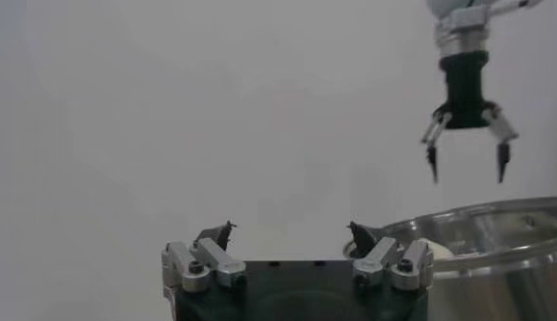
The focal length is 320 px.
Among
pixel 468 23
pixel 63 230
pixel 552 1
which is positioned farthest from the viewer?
pixel 552 1

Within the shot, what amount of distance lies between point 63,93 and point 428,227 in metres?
0.676

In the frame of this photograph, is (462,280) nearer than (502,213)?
Yes

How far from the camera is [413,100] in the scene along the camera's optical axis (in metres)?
0.692

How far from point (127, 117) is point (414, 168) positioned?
605 mm

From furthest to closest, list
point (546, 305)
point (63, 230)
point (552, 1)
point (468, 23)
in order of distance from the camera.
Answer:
point (552, 1) > point (63, 230) > point (468, 23) > point (546, 305)

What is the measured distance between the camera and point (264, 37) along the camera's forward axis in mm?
623

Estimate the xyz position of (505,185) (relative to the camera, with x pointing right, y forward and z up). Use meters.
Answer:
(0.536, 0.748, -0.059)

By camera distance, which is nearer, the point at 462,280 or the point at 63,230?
the point at 462,280

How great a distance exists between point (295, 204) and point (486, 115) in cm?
36.6

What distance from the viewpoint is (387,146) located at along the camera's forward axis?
27.23 inches

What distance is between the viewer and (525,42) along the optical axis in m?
0.789

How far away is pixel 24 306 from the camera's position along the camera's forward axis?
566mm

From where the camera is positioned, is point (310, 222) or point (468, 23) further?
point (310, 222)

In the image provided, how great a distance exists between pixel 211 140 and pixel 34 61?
34.0 centimetres

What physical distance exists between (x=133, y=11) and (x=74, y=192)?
35.0cm

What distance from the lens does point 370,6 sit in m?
0.656

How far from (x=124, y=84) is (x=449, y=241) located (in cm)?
62.6

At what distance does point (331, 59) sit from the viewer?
0.648 meters

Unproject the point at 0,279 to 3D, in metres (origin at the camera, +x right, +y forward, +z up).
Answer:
(-0.497, 0.557, -0.211)

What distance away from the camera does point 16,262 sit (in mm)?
561

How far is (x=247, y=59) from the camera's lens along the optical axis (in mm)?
622

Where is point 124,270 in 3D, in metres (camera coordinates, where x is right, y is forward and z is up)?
(-0.292, 0.594, -0.207)
